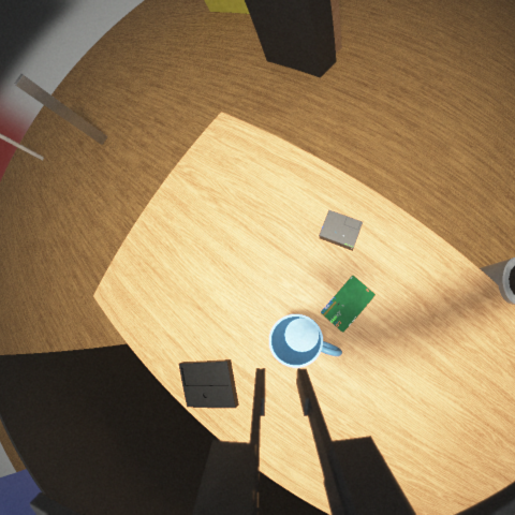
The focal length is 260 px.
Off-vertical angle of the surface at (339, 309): 90 deg
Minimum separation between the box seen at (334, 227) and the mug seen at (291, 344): 13.2 cm
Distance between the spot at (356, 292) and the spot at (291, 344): 14.3 cm
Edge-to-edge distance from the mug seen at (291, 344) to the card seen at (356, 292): 1.7 cm
